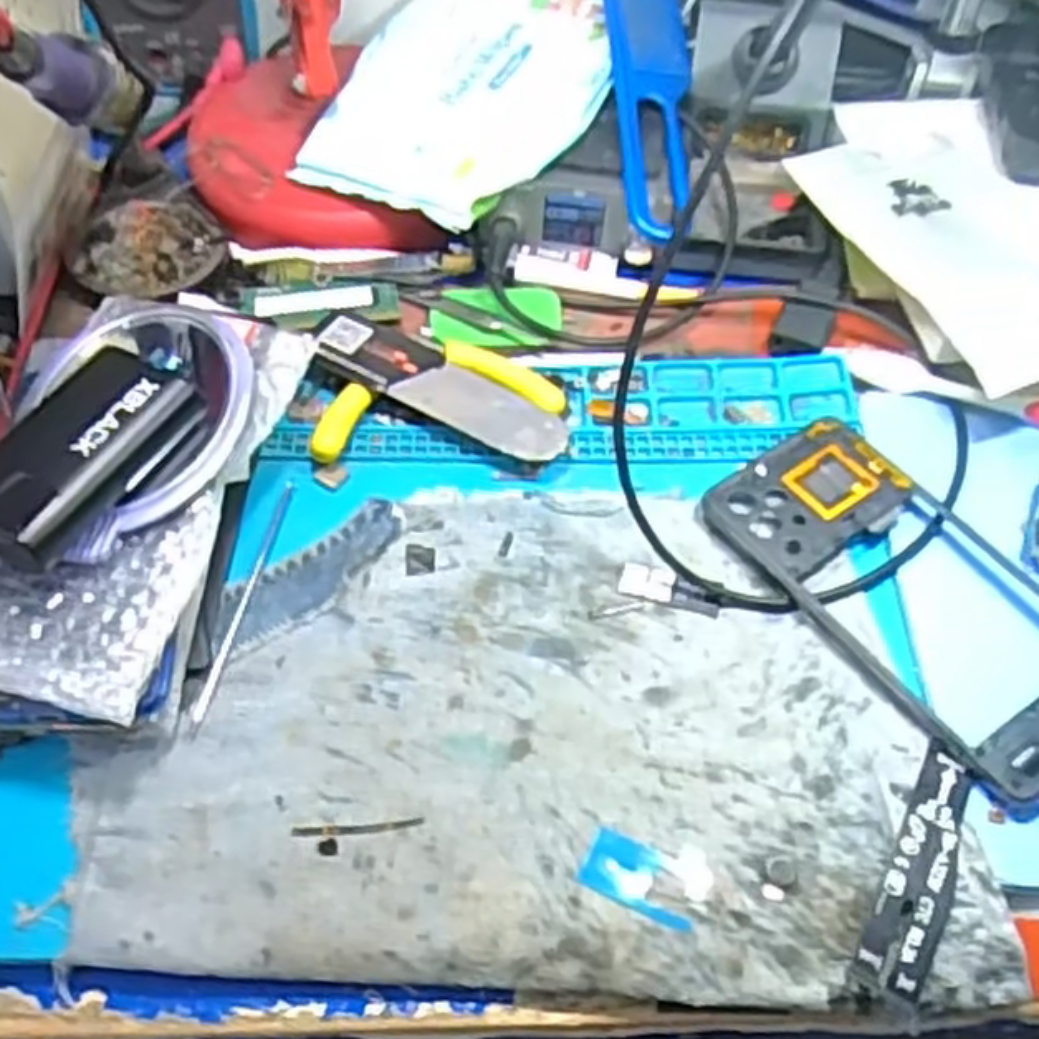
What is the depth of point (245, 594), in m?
0.400
